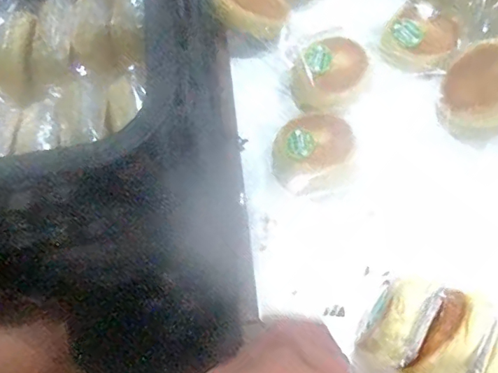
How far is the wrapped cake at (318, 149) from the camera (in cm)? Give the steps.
Edges: (271, 153), (355, 153)
Actual size ≈ 8.5 cm
Apparent size = 355 − 271 = 84 px
Focal length ≈ 490 px
Distance from the camera = focal length × actual size / apparent size = 490 × 8.5 / 84 = 49.6 cm
